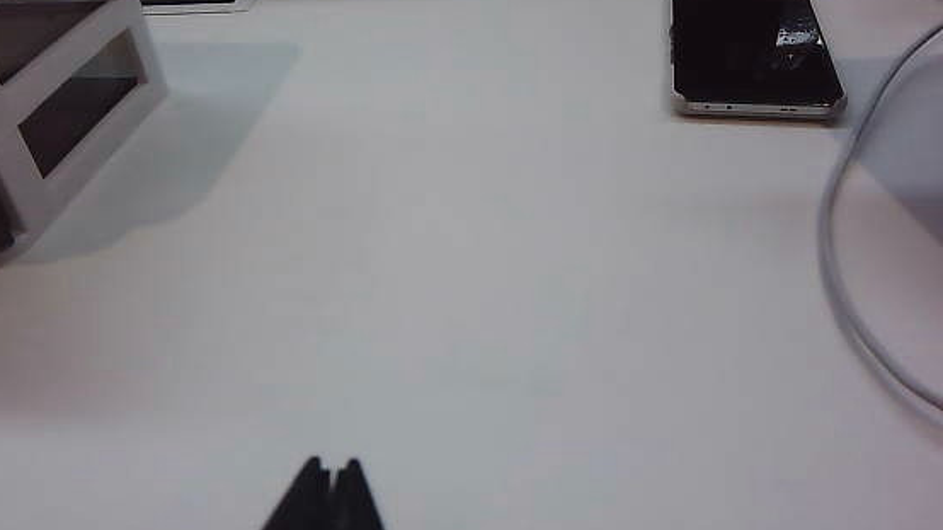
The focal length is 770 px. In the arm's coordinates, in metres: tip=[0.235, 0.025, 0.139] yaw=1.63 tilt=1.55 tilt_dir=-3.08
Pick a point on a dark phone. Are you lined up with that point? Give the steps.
Dark phone: pixel (748, 46)
Spot straight below the gripper: below the image
Offset right in the image ≈ 0.175 m
Offset up in the image ≈ 0.327 m
Image right, in the arm's axes = (cos(yaw), sin(yaw)) = (cos(1.63), sin(1.63)) = (-0.059, 0.998)
Image up, in the arm's axes = (-sin(yaw), cos(yaw)) = (-0.998, -0.059)
Move = offset right * image right + offset up * image up = 0.175 * (-0.059, 0.998) + 0.327 * (-0.998, -0.059) = (-0.337, 0.155) m
Goal = tip + move = (0.235, 0.025) + (-0.337, 0.155) = (-0.102, 0.180) m
Distance to move = sqrt((-0.337)^2 + 0.155^2) = 0.371 m
Lined up (within 0.02 m)? 0.371 >= 0.02, so no
